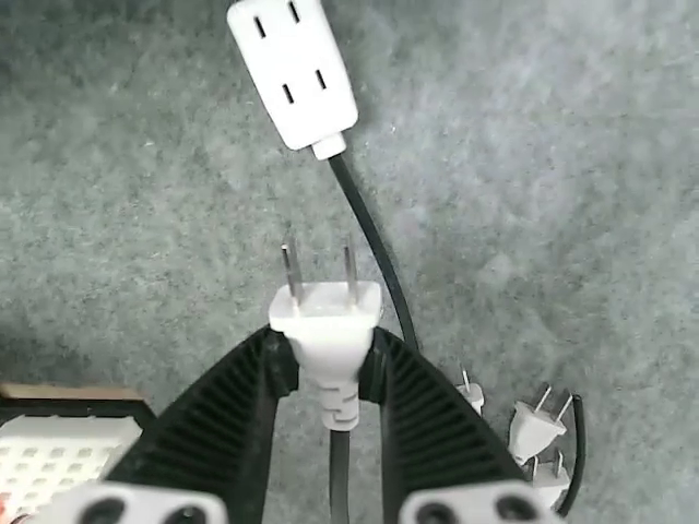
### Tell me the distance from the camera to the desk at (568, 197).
21.5 cm

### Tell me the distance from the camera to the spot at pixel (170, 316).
21.7 cm

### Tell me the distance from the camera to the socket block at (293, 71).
17.0 cm

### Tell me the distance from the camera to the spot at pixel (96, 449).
20.8 cm

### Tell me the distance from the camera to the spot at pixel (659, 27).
19.5 cm

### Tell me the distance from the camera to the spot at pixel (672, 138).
21.0 cm

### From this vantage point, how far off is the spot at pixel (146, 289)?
21.2 cm

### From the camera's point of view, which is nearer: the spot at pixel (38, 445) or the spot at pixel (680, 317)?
the spot at pixel (38, 445)

